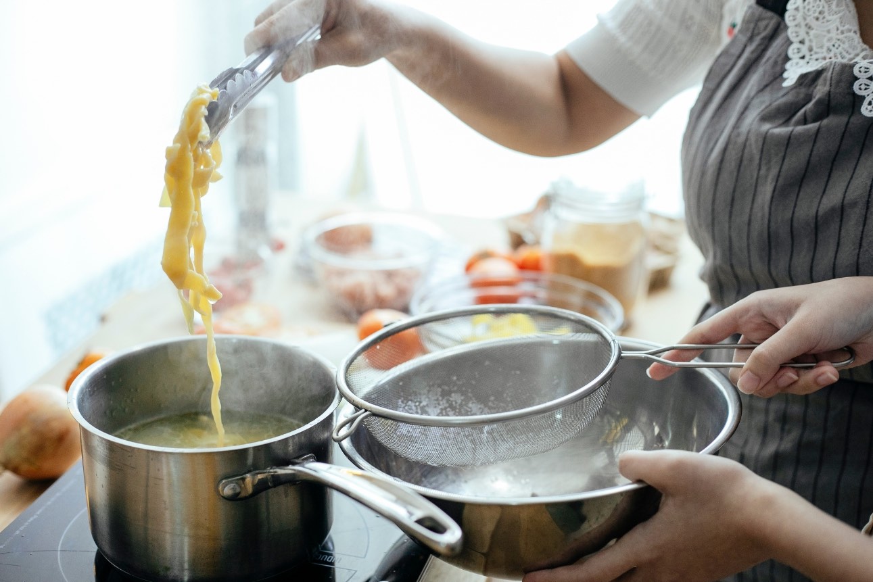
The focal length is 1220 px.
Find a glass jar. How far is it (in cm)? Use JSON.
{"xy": [598, 237], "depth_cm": 136.7}
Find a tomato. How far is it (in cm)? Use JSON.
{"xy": [389, 344], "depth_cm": 98.5}
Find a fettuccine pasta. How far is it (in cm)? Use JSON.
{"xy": [189, 226], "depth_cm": 87.5}
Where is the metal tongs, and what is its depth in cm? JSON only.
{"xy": [249, 81], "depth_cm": 87.2}
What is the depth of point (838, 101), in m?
0.947
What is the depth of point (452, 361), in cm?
98.9
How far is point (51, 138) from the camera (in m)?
1.812
